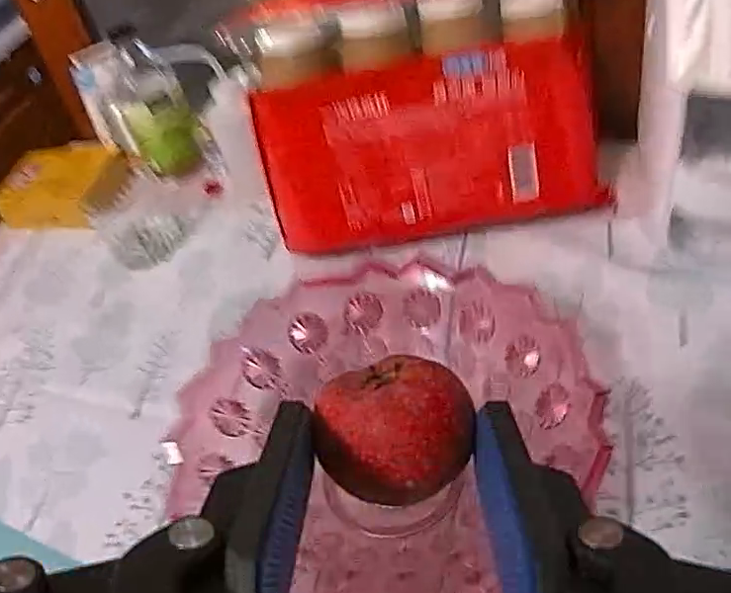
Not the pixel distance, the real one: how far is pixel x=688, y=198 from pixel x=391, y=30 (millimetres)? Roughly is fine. 265 mm
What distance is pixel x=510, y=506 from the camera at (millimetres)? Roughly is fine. 83 mm
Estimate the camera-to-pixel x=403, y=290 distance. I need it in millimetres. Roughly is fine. 442 mm
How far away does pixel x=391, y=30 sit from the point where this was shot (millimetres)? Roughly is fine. 449 mm
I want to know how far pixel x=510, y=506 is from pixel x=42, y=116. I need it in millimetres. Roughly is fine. 1848 mm
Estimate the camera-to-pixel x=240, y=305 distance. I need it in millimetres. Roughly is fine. 539 mm
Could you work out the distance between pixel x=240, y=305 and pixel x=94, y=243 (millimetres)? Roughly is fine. 244 mm
